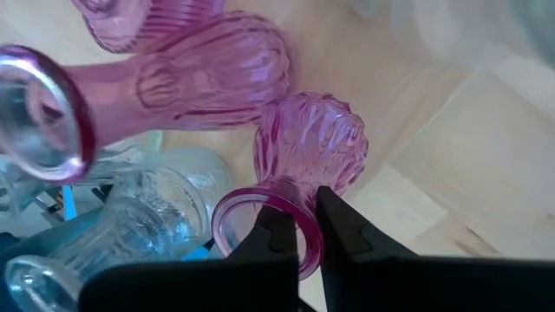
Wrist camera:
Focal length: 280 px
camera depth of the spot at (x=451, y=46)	15.7 cm.
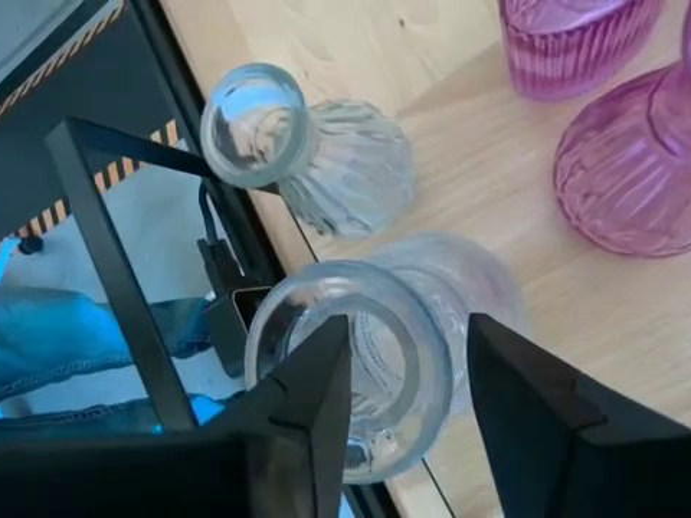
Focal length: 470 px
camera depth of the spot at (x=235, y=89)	14.0 cm.
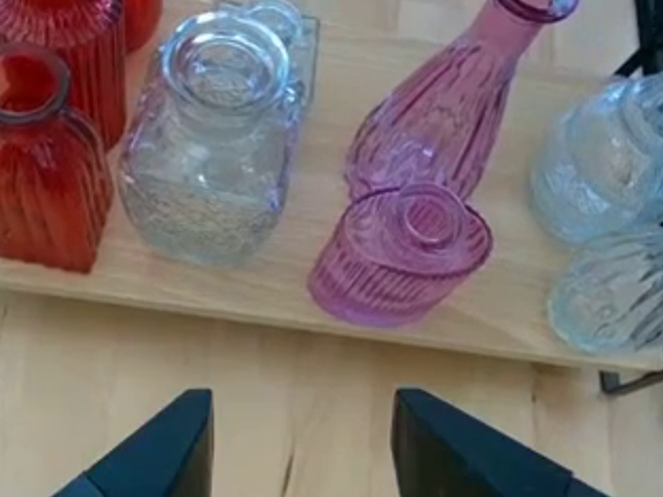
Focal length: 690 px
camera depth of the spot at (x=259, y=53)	25.1 cm.
